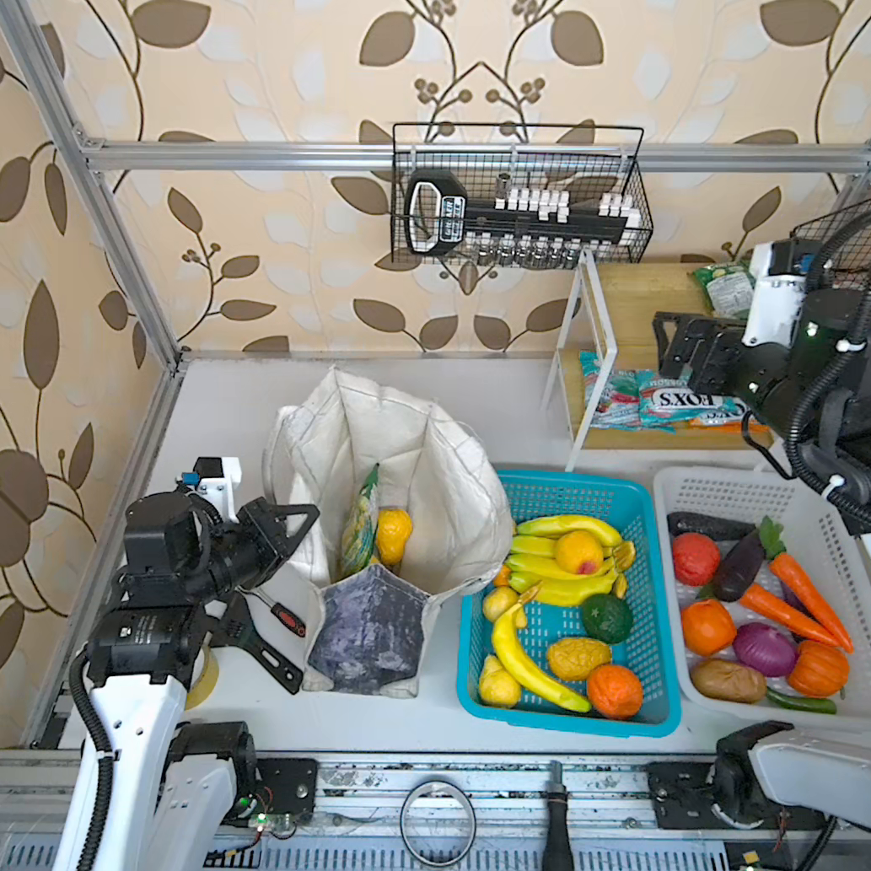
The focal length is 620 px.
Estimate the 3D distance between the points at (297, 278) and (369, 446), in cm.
38.8
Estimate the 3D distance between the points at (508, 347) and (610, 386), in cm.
36.5
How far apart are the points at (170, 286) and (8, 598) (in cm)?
58.9
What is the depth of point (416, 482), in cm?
100.4
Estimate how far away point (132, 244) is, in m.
1.07
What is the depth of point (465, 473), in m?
0.80
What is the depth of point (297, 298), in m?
1.16
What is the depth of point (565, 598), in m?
0.88
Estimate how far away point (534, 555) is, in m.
0.90
